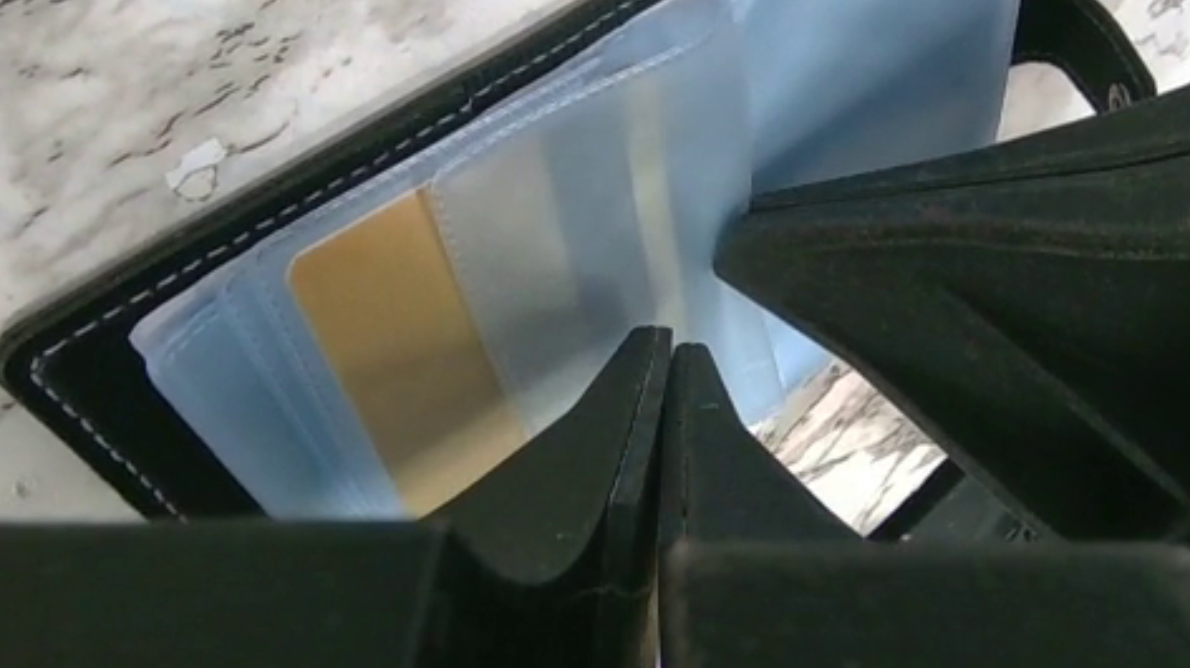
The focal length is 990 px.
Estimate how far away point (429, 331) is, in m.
0.13
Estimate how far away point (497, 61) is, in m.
0.12
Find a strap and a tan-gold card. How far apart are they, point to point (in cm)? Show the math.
Strap: at (1070, 34), depth ≈ 19.1 cm
Tan-gold card: at (381, 303), depth ≈ 12.4 cm
Offset in the image plane ≈ 12.1 cm
Depth offset = 19.1 - 12.4 = 6.7 cm
Distance = √(offset in the image plane² + depth offset²) = √(12.1² + 6.7²) = 13.8 cm
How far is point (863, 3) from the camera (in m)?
0.16
